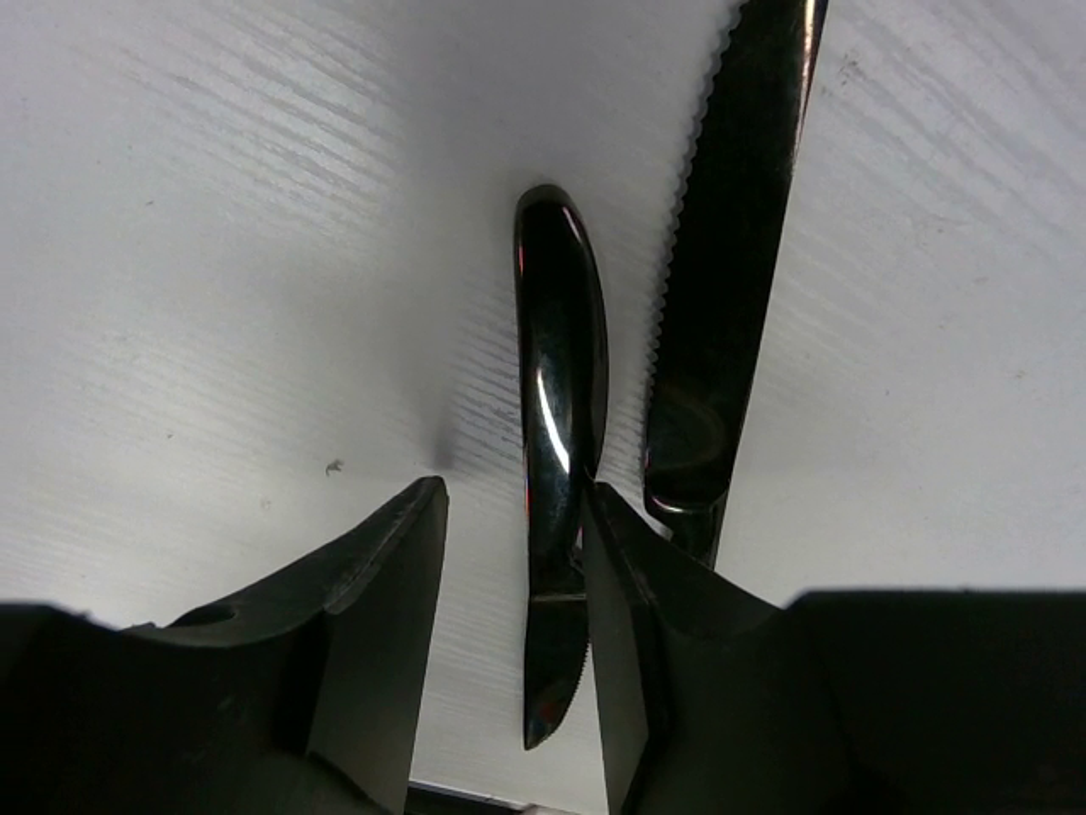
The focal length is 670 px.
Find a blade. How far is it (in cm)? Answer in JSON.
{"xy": [744, 153], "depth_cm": 10.1}
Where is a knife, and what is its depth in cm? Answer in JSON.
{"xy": [560, 297], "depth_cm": 11.7}
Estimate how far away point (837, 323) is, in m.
0.125
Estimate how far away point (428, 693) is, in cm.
22.9
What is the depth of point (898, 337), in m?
0.127
